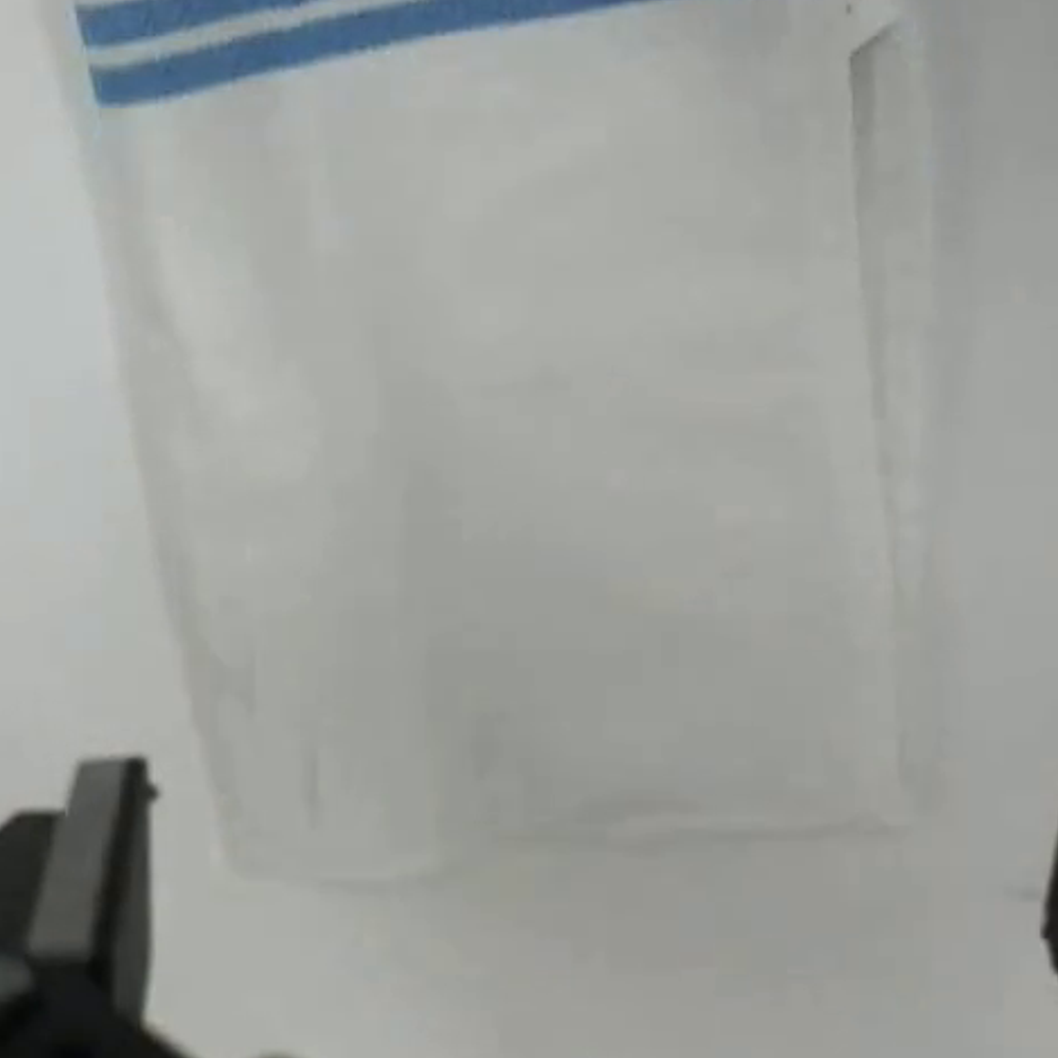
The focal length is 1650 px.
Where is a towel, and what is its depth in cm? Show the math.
Position in the image: (497, 109)
Edge pixels: (122, 350), (912, 333)
Apparent size = √((912 - 122)² + (350 - 333)²) = 790 px
Real size ≈ 21.2 cm
Depth = focal length × real size / apparent size = 1650 × 21.2 / 790 = 44.3 cm
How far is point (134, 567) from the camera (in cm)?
50.3
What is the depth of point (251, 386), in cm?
46.8
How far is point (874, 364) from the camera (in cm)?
43.2
